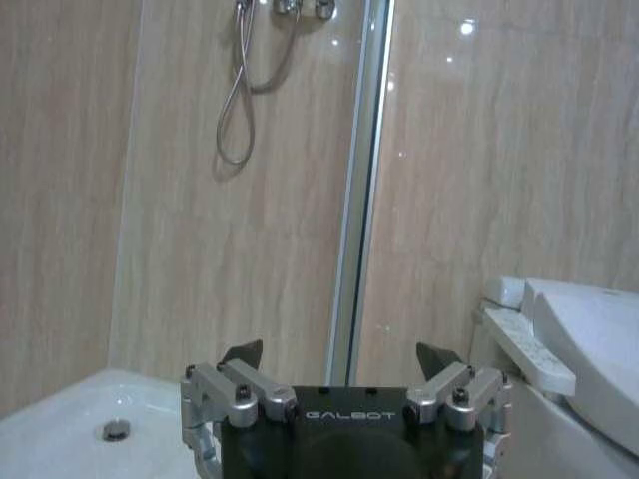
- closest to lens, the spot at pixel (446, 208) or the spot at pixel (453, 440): spot at pixel (453, 440)
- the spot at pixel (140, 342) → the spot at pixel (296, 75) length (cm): 86.8
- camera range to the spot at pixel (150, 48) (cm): 113.8
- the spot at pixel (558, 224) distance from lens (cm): 103.6
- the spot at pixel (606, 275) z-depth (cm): 102.1
